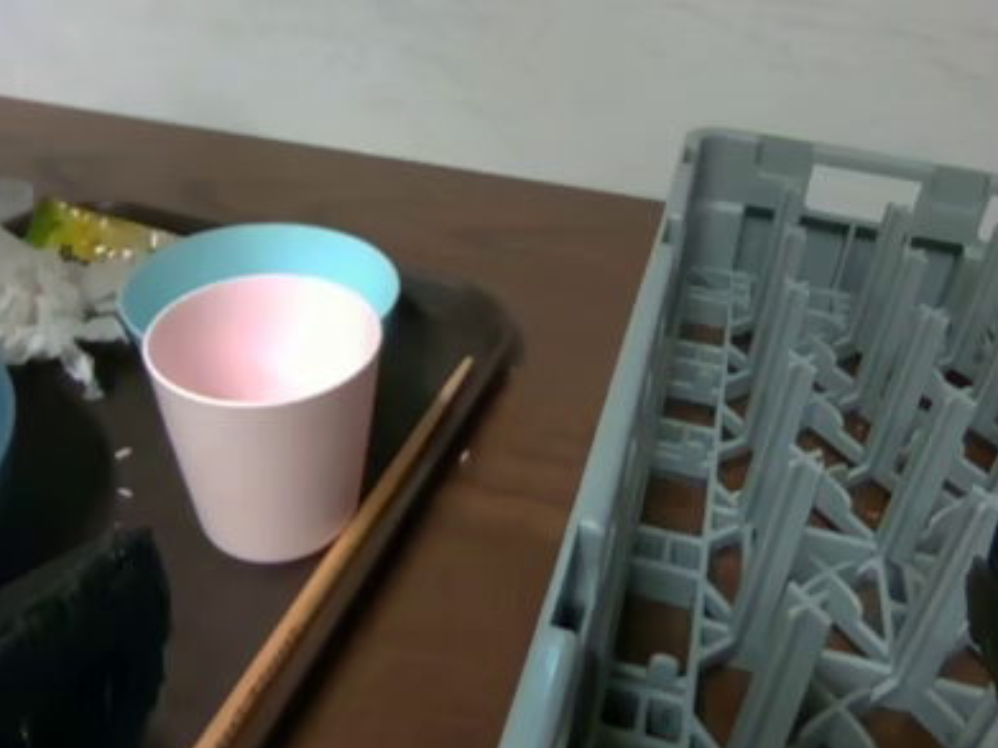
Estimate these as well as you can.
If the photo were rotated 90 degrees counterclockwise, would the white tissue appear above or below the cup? below
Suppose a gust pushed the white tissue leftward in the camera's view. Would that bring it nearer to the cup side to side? no
